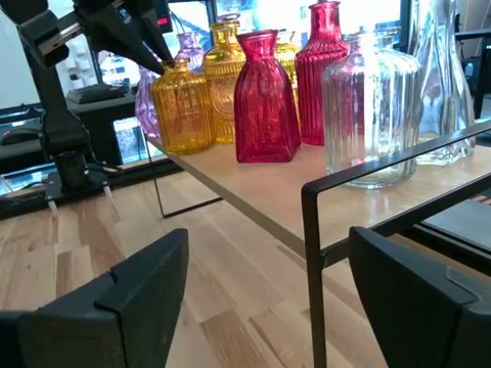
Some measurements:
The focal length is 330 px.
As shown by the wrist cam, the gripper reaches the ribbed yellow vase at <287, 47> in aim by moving up.
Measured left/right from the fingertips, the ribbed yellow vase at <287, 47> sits 4.4 cm right.
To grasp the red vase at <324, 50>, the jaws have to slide right.
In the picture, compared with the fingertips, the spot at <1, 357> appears lower.
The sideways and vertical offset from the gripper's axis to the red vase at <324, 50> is 6.7 cm right and 6.5 cm up.
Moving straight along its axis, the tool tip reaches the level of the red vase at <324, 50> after 22.8 cm.
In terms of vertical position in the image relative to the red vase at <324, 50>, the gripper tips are further down.
